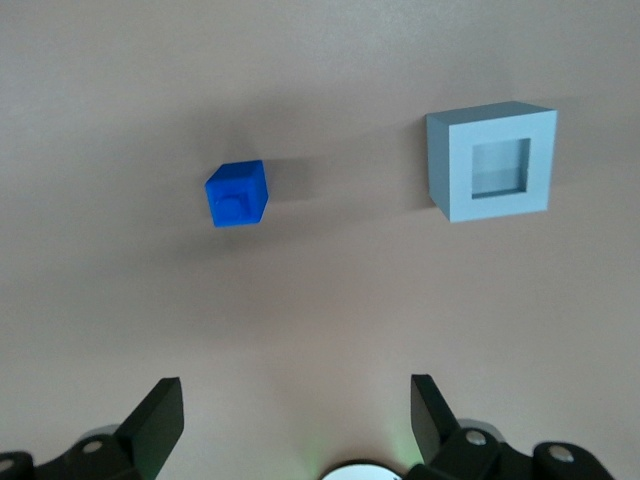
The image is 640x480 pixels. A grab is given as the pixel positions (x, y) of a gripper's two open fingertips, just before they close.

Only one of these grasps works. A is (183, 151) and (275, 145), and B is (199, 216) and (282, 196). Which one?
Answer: B

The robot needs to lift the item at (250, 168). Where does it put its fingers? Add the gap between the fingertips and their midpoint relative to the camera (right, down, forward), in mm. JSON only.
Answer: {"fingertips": [[205, 199], [271, 191]], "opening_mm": 66, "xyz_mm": [-84, -44, 377]}

